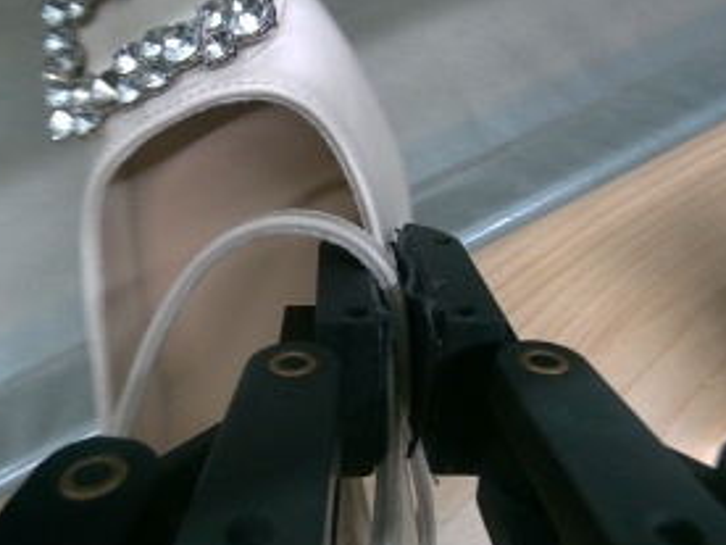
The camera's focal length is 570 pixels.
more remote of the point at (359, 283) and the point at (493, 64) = the point at (493, 64)
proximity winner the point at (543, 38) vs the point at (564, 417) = the point at (564, 417)
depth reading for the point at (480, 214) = 7.5 in
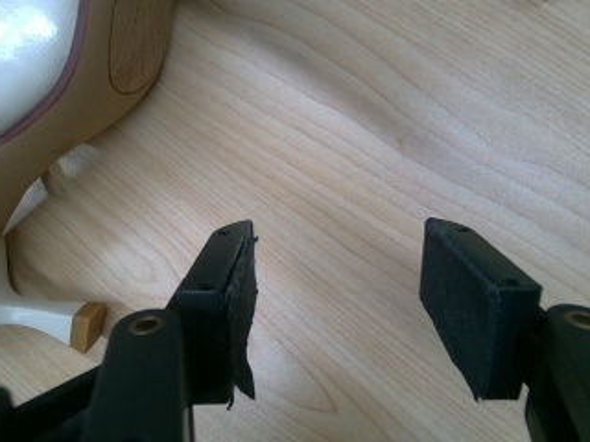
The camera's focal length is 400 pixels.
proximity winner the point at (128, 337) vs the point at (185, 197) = the point at (128, 337)
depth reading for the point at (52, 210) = 6.9 in
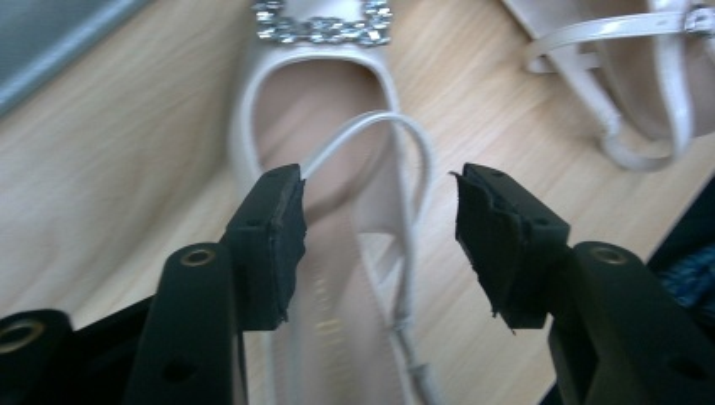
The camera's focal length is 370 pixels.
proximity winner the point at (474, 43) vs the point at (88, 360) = the point at (88, 360)
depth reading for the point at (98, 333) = 2.7 in
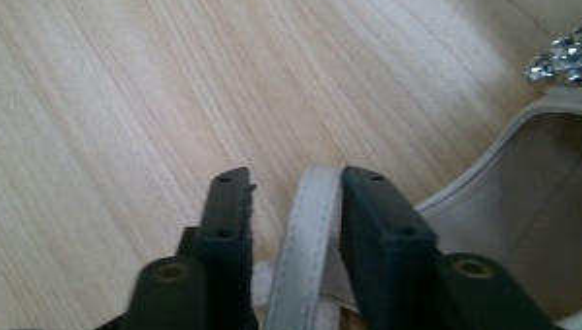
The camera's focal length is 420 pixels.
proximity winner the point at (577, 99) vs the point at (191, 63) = the point at (577, 99)
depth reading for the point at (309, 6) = 5.6 in
